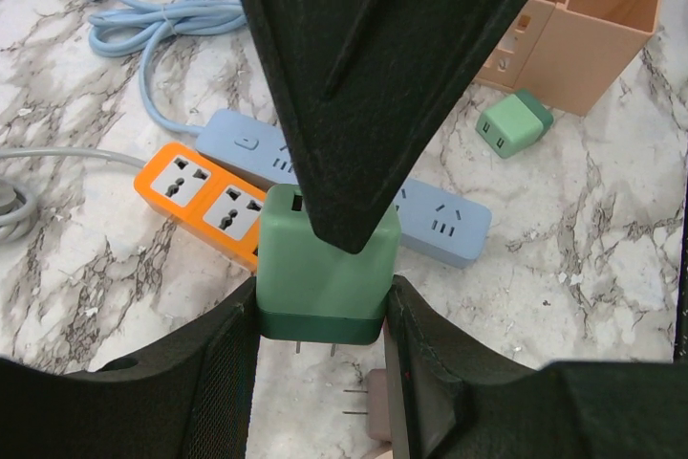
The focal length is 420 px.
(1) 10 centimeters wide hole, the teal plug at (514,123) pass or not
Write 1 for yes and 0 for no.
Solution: 1
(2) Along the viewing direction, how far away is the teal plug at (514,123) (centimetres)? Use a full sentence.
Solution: Along the camera's viewing axis, the teal plug at (514,123) is 33.2 centimeters out.
